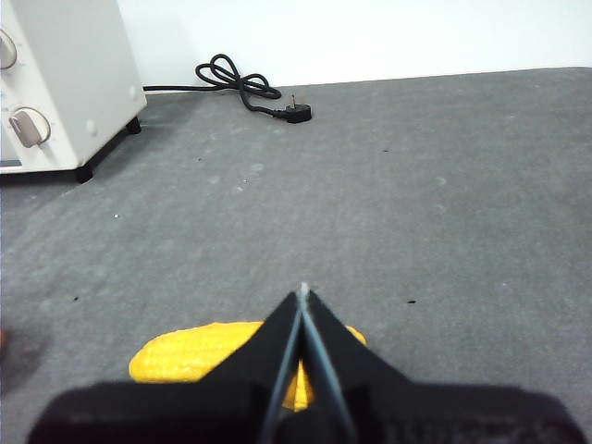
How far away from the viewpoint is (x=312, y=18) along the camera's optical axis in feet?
2.204

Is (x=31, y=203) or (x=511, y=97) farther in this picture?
(x=511, y=97)

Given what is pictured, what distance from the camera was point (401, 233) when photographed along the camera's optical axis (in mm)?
352

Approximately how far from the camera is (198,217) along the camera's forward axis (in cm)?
39.8

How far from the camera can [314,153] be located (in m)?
0.499

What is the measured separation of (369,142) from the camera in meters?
0.512

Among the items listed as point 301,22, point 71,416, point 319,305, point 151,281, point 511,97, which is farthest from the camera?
point 301,22

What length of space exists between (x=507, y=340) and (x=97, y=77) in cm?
49.0

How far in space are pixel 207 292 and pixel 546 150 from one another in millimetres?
386

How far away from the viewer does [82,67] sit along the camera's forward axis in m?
0.456

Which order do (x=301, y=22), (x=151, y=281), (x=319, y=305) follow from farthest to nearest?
(x=301, y=22)
(x=151, y=281)
(x=319, y=305)

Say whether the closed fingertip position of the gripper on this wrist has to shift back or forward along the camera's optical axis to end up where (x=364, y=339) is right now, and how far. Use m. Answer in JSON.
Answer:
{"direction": "forward", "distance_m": 0.122}

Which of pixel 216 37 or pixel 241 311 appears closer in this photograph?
pixel 241 311

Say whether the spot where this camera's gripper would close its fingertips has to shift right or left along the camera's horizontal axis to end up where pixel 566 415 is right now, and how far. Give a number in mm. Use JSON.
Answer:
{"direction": "right", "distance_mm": 35}

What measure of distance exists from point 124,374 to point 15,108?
0.305m

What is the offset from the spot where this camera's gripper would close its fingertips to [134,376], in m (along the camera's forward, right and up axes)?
(0.088, -0.089, -0.056)

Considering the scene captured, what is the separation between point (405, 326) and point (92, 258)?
262 mm

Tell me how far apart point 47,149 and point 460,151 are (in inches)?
17.39

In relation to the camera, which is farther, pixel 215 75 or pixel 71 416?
pixel 215 75

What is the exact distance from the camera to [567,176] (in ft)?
1.329

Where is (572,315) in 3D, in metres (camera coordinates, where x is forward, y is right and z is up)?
(0.266, 0.171, -0.061)

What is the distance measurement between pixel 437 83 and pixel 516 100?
0.134m

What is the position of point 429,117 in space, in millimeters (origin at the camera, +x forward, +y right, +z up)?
(561, 169, 138)

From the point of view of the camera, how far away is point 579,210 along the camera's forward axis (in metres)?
0.359

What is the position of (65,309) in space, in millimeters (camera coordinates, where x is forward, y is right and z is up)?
(309, -175, -65)

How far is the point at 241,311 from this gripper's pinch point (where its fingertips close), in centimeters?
16.8

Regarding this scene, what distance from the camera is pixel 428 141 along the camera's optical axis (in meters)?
0.500
